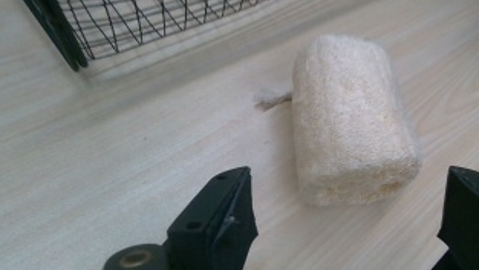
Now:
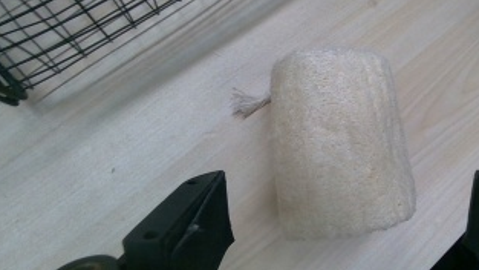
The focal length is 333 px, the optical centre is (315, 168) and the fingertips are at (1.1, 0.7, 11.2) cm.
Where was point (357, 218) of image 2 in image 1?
[375, 150]
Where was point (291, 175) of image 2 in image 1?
[315, 125]
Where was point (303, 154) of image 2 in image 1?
[326, 106]
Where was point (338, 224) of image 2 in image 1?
[359, 156]
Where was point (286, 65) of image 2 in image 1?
[311, 45]
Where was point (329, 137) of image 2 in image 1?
[348, 94]
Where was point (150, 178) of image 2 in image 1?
[178, 149]
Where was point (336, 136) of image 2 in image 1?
[353, 93]
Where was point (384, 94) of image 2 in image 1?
[389, 71]
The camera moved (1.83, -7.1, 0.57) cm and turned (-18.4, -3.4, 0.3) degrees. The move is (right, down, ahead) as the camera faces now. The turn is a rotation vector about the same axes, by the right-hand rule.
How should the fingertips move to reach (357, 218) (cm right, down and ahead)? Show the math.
Same point in image 1: (375, 150)
Lens distortion: small
Without the rotation = (375, 150) rotated by (18.4, 3.4, -0.3) degrees = (401, 35)
Parallax in y = 35 - 218 = -183 px
Pixels from centre = 35 - 168 = -133 px
Depth = (focal length · move down - pixels from centre · move ahead) / parallax = (333 · (-7.1) - (-133) · 0.57) / (-183) = (-2364.3 - (-75.81)) / (-183) = -2288.49 / (-183) = 12.5 cm
Right of the camera = (x - centre x) · depth / focal length = (357 - 315) · 12.5 / 333 = 1.6 cm
Down from the camera = (y - centre y) · depth / focal length = (218 - 168) · 12.5 / 333 = 1.9 cm
From the fingertips = (right, down, depth) - fingertips = (1.6, 1.9, 12.5) - (1.1, 0.7, 11.2) = (0.5, 1.2, 1.3) cm
Is that point where the fingertips would close? maybe
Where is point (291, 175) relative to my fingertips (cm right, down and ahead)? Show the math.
Same point in image 1: (315, 125)
Lens distortion: small
Without the rotation = (315, 125) rotated by (18.4, 3.4, -0.3) degrees = (335, 7)
Parallax in y = 7 - 175 = -168 px
Pixels from centre = 7 - 168 = -161 px
Depth = (focal length · move down - pixels from centre · move ahead) / parallax = (333 · (-7.1) - (-161) · 0.57) / (-168) = (-2364.3 - (-91.77)) / (-168) = -2272.53 / (-168) = 13.5 cm
Right of the camera = (x - centre x) · depth / focal length = (291 - 315) · 13.5 / 333 = -1.0 cm
Down from the camera = (y - centre y) · depth / focal length = (175 - 168) · 13.5 / 333 = 0.3 cm
From the fingertips = (right, down, depth) - fingertips = (-1.0, 0.3, 13.5) - (1.1, 0.7, 11.2) = (-2.1, -0.4, 2.3) cm
Is that point where the fingertips would close? no
